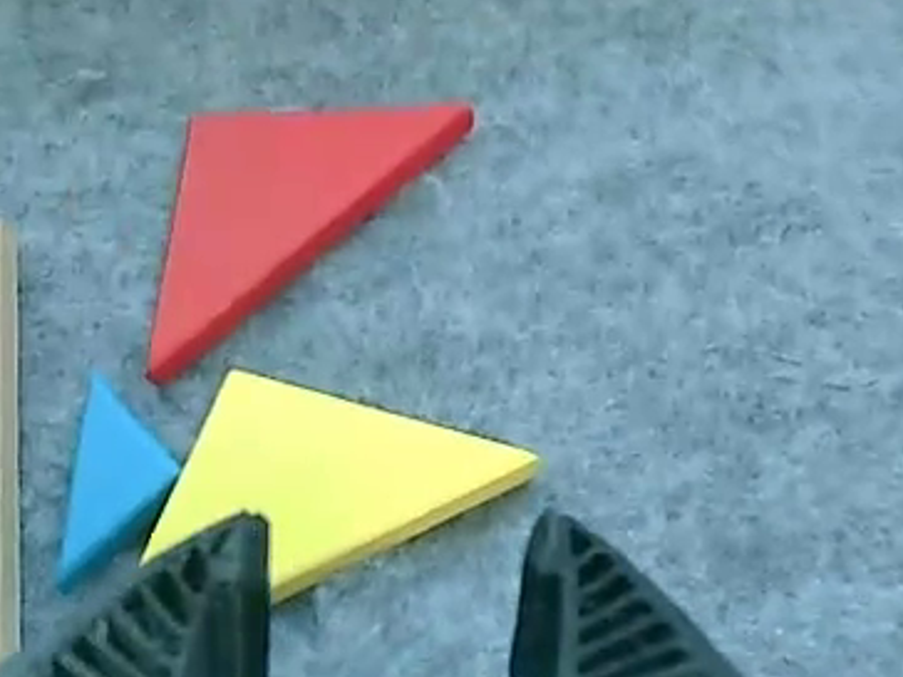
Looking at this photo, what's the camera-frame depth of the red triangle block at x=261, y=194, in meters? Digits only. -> 0.255
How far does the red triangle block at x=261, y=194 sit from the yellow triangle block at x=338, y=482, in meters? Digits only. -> 0.074
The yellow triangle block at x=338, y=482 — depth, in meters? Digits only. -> 0.217
